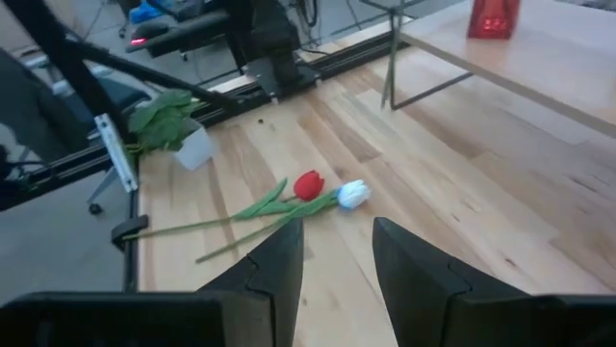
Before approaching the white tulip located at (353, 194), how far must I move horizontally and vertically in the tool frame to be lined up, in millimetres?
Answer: right 49 millimetres, then down 117 millimetres
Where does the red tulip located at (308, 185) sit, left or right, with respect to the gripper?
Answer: left
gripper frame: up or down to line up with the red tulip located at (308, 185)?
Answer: down
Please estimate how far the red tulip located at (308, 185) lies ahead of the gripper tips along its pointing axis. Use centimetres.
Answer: 32.5 centimetres
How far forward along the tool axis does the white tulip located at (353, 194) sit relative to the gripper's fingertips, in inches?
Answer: 11.5 inches
